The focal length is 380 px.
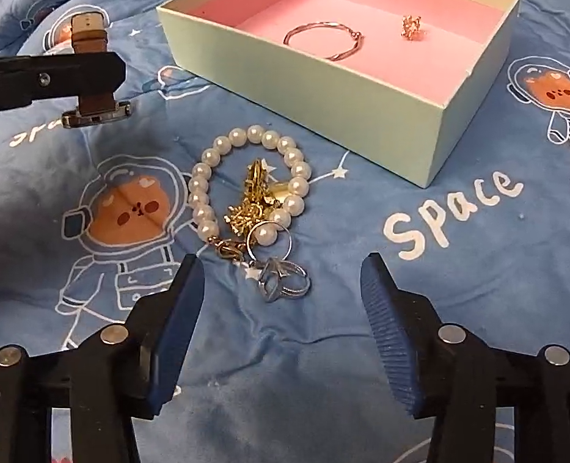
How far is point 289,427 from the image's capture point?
0.120 metres

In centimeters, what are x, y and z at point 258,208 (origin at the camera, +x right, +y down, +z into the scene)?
(-1.2, -1.0, 17.0)

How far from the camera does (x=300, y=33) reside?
25.0 centimetres

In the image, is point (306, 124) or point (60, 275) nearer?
point (60, 275)

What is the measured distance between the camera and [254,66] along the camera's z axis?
0.185 meters

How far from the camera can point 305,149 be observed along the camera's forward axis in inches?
7.42

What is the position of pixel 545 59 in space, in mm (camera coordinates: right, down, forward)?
(192, -115, 204)

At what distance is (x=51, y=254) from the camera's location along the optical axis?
16.5 centimetres

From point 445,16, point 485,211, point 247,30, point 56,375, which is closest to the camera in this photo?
point 56,375

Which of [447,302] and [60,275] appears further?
[60,275]

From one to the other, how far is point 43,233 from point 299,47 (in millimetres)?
205

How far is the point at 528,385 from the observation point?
0.218 ft

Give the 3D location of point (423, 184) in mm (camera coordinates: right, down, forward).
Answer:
(63, -20, 163)

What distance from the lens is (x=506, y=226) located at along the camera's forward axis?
148 mm

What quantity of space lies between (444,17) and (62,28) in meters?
0.351

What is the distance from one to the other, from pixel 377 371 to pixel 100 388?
9.6cm

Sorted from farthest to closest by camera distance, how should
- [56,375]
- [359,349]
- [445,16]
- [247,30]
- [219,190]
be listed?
[247,30] → [445,16] → [219,190] → [359,349] → [56,375]

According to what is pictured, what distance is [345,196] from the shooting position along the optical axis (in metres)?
0.170

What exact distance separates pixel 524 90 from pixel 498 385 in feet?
0.656

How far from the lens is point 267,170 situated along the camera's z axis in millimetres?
186

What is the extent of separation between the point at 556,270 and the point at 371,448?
10.5cm

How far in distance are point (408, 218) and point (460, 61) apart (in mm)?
133

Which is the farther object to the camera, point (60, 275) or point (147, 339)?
point (60, 275)
